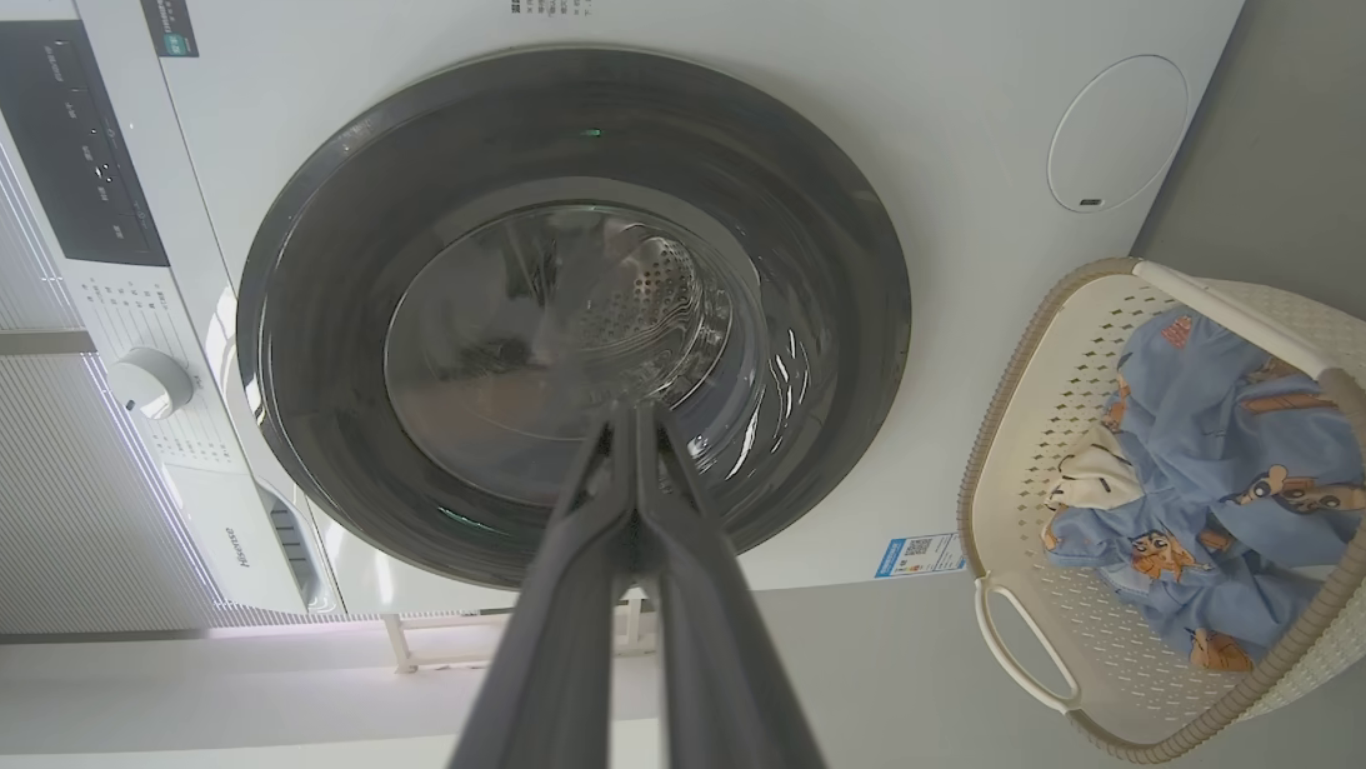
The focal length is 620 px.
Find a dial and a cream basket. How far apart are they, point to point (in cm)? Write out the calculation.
Dial: at (149, 383), depth ≈ 45.6 cm
Cream basket: at (1020, 470), depth ≈ 50.7 cm
Offset across the image ≈ 69.0 cm
Depth offset = 50.7 - 45.6 = 5.1 cm
Total distance = sqrt(offset across the image^2 + depth offset^2) = sqrt(69.0^2 + 5.1^2) = 69.2 cm
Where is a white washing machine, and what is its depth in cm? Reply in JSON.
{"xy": [944, 30], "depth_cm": 38.0}
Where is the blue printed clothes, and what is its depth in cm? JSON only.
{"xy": [1230, 470], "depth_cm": 32.9}
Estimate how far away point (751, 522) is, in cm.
56.0
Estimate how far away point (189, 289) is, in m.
0.429
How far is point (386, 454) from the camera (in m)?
0.497
